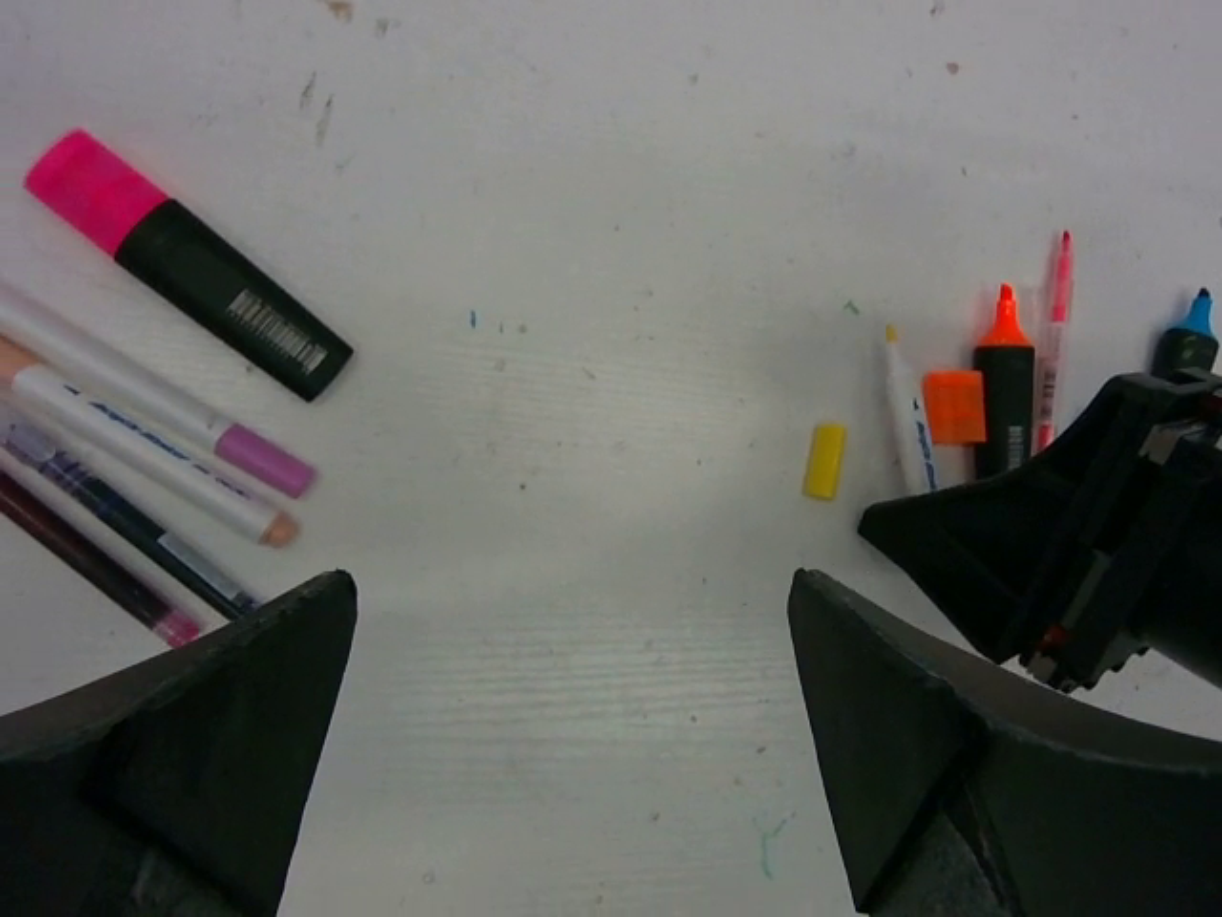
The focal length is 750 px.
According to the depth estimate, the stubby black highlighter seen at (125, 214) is 0.227 meters from the camera.
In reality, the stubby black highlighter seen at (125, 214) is 0.026 meters wide.
